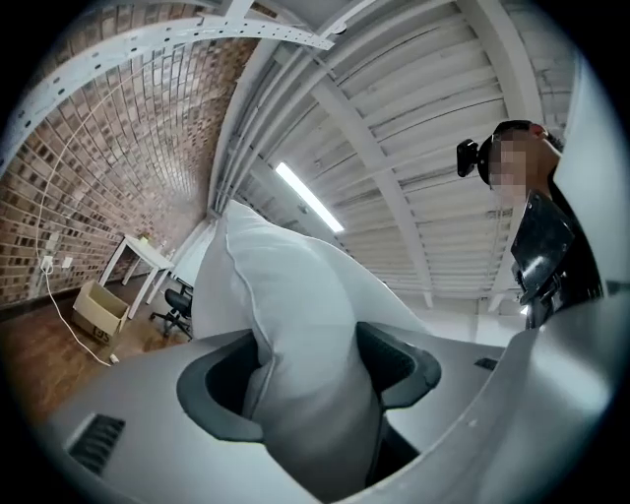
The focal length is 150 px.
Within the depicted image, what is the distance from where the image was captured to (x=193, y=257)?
3.78m

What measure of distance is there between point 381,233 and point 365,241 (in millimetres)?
446

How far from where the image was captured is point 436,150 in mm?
908

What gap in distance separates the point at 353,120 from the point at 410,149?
2.316 ft

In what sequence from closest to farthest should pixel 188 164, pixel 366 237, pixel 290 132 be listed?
pixel 188 164
pixel 290 132
pixel 366 237

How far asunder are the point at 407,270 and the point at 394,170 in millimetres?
2376

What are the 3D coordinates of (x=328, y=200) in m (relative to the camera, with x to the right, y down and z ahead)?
(0.220, -0.880, 2.518)

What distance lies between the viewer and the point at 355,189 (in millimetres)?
2094

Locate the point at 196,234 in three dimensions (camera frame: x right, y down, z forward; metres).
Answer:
(-3.721, -0.493, 3.904)

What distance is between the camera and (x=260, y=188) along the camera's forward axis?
118.28 inches

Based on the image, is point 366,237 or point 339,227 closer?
point 339,227

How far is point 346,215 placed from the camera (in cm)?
262.6

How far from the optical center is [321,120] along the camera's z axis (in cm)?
144.0

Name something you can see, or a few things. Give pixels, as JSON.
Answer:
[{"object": "cushion", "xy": [295, 345]}]

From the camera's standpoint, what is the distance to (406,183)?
1647 millimetres

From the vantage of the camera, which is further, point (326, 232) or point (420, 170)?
point (326, 232)

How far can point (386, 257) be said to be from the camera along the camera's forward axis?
121.98 inches

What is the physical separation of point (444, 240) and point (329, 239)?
2.20 meters
